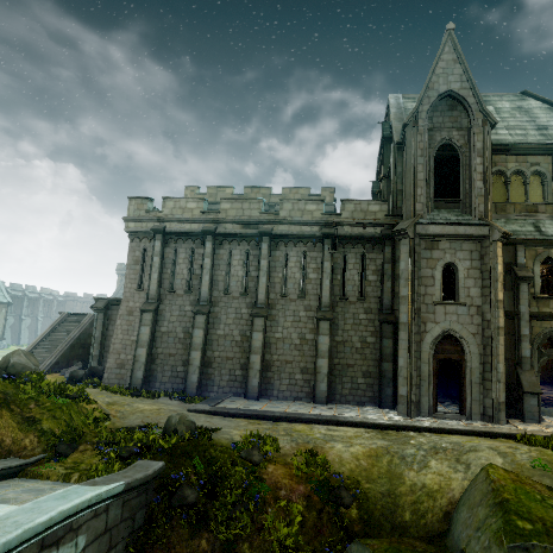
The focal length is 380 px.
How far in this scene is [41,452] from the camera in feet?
35.0

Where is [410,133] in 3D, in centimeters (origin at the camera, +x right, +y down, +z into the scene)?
(673, -712, 1845)

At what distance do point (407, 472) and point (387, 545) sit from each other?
298 centimetres

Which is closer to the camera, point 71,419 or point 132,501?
point 132,501

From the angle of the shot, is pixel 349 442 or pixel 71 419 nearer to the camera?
pixel 71 419

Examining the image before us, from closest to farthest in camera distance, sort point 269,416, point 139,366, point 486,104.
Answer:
point 269,416 → point 139,366 → point 486,104

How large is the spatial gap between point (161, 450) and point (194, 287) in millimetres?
11426

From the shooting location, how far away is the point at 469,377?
16.4m

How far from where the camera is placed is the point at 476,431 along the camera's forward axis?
46.1ft

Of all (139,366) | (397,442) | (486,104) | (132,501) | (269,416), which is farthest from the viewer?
(486,104)

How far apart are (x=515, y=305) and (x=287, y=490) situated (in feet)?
44.7

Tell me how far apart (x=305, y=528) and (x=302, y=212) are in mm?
15018

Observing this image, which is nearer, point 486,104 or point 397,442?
point 397,442

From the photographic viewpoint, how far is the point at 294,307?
20552 mm

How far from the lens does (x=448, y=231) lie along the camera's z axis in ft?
56.6

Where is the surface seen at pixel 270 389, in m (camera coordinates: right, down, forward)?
(-0.25, 5.85, 19.83)

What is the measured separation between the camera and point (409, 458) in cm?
1189

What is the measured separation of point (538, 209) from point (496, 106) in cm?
829

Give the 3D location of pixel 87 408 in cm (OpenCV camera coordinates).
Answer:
(-659, 464, 1399)

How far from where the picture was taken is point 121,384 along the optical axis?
21328 millimetres

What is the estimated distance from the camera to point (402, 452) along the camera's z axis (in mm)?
12187

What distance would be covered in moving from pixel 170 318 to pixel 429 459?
49.4ft

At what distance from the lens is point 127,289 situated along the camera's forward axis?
73.8ft
